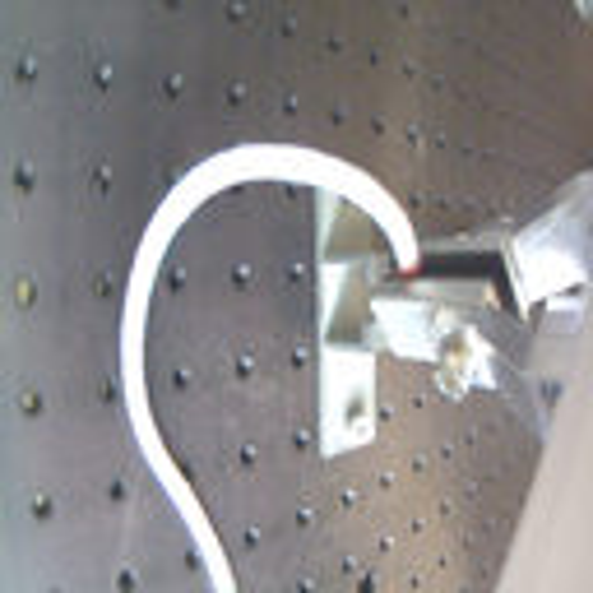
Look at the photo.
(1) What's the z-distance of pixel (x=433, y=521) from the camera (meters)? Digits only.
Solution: 0.23
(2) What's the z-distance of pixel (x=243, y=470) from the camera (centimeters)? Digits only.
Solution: 17
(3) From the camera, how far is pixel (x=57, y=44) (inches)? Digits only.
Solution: 5
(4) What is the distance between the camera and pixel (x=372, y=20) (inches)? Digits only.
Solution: 8
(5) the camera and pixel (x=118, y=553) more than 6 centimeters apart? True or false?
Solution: True.
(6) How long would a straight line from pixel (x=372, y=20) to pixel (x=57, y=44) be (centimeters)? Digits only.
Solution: 14
